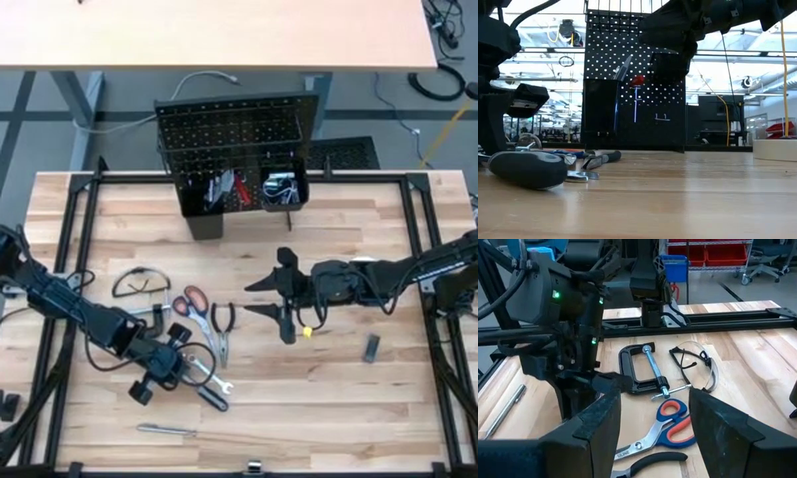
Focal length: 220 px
> Is the gripper going to be short of the C-clamp @ x=645, y=368 even after moving 0.2 m in the direction it points?
Yes.
